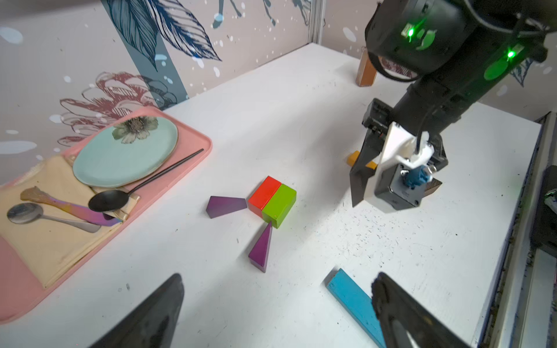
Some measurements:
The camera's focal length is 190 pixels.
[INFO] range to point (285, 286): 27.0 cm
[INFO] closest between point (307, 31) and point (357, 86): point (357, 86)
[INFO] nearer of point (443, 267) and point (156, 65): point (443, 267)
